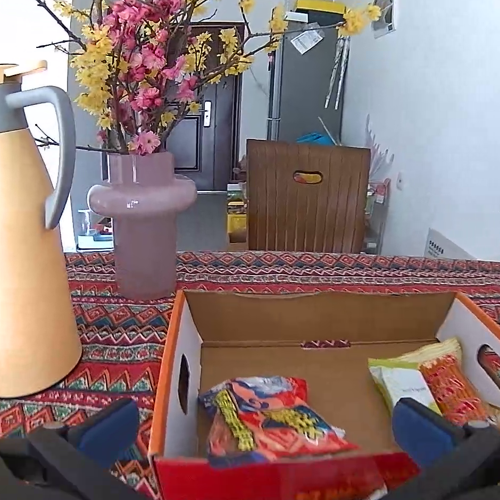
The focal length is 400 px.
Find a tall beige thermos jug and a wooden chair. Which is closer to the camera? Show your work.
Tall beige thermos jug: pixel (1, 247), depth ~ 28.3 cm
Wooden chair: pixel (307, 194), depth ~ 123.6 cm
Compare the depths: 28.3 < 123.6
Answer: tall beige thermos jug
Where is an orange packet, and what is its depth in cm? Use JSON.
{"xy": [453, 391], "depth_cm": 35.1}
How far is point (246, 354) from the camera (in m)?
0.436
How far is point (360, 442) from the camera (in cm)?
32.7
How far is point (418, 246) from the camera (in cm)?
176.4
